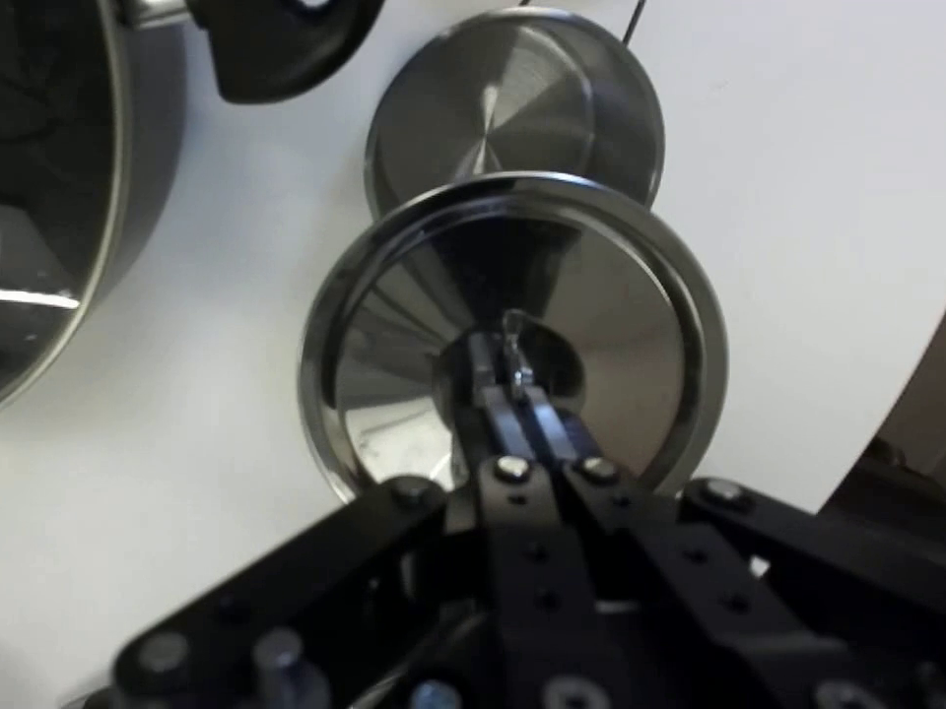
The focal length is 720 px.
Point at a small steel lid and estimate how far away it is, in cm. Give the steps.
Position in the image: (531, 247)
Endpoints: (304, 338), (722, 324)
Apparent span = sqrt((722 - 304)**2 + (338 - 324)**2) = 418 px
True span ~ 9.9 cm
Distance = focal length * true span / apparent span = 720 * 9.9 / 418 = 17.1 cm
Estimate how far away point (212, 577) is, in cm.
39.9
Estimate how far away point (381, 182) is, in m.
0.239
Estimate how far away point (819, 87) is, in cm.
28.1
